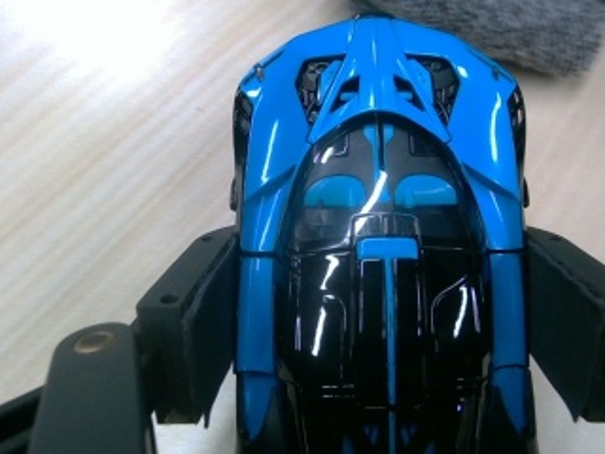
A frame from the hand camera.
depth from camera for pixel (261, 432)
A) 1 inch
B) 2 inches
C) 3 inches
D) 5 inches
C) 3 inches
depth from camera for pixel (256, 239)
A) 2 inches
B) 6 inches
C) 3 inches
C) 3 inches
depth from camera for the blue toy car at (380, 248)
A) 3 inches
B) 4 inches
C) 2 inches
A) 3 inches
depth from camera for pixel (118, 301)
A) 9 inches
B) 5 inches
B) 5 inches
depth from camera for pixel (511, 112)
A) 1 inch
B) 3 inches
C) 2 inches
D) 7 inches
B) 3 inches
